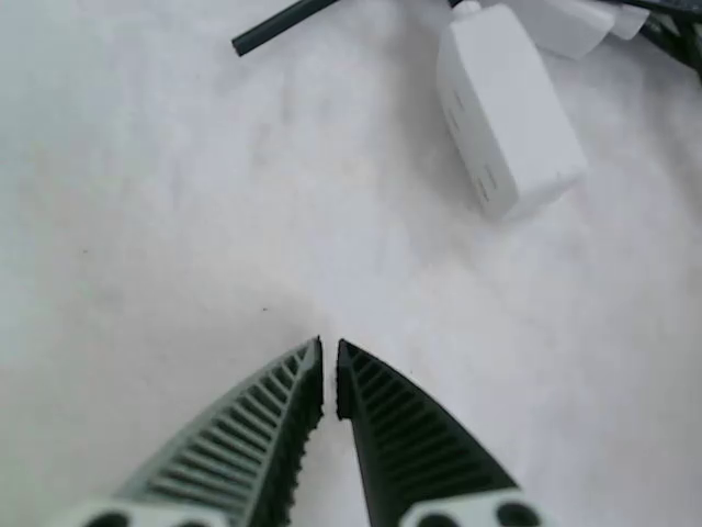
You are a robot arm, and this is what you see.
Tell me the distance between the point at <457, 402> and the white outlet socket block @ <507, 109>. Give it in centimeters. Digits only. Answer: 8.4
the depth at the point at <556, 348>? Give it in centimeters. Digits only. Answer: 14.8
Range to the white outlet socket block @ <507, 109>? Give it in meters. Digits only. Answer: 0.134
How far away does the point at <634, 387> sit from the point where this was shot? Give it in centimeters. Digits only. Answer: 14.6
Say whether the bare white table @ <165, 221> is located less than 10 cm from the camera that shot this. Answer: no
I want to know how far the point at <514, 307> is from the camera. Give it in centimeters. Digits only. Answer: 14.9
